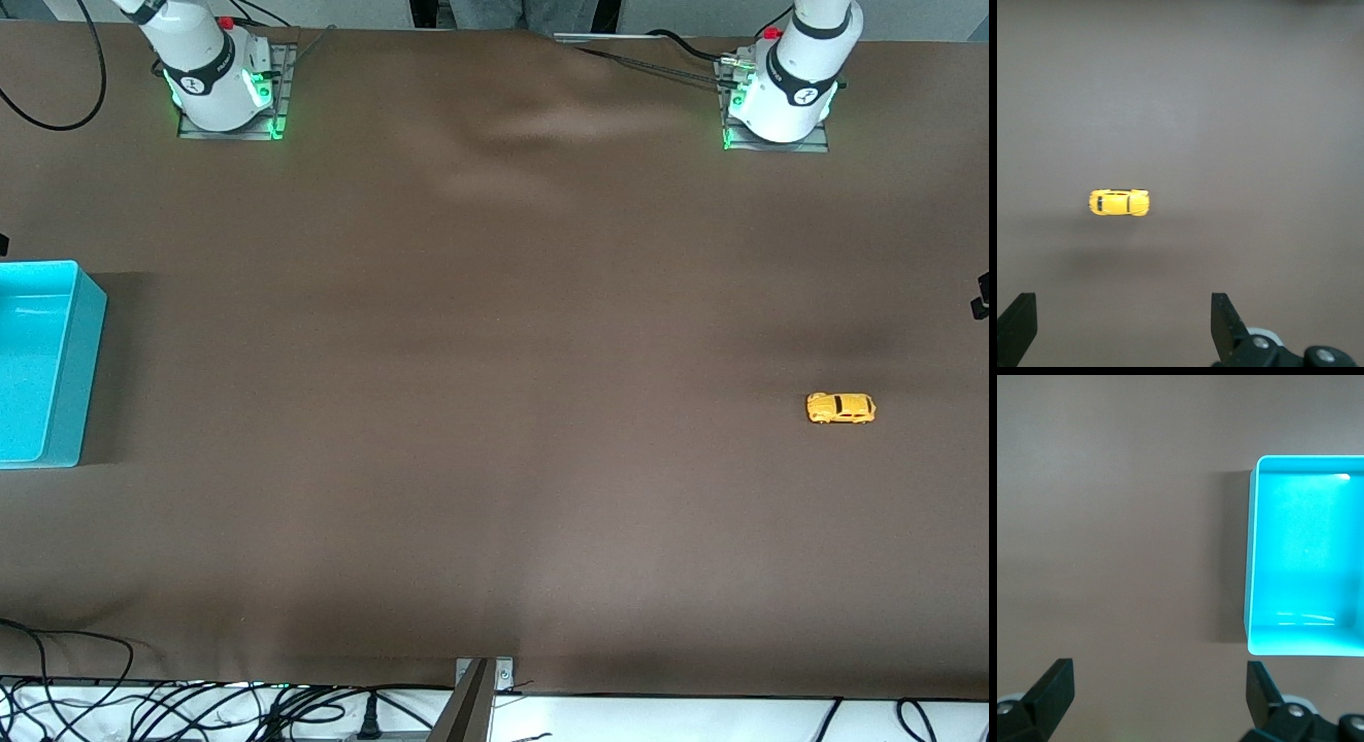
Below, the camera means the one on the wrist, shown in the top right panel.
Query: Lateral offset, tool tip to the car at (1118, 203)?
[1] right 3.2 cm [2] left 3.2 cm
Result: 2
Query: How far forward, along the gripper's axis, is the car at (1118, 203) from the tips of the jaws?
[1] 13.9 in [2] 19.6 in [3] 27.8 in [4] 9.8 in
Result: 1
